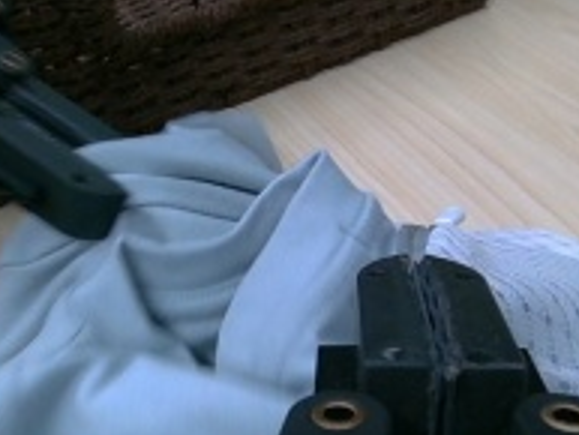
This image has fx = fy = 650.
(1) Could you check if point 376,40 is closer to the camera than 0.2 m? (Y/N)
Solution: N.
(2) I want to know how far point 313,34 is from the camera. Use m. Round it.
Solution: 0.38
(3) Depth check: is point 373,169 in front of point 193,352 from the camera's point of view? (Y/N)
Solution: N.
